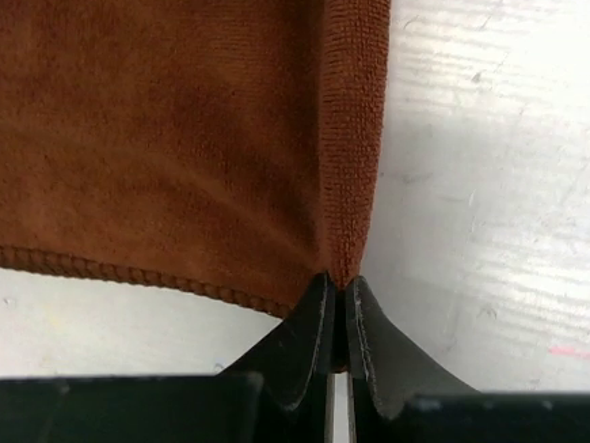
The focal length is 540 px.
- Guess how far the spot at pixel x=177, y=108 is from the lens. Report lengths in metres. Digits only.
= 0.162
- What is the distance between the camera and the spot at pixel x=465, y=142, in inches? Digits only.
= 6.0
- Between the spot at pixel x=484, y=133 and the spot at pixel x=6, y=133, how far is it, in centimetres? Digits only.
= 15.2
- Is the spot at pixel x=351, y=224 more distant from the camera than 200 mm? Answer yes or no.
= No.
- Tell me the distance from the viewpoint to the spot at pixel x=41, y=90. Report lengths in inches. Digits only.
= 6.8
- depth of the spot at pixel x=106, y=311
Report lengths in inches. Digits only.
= 7.4
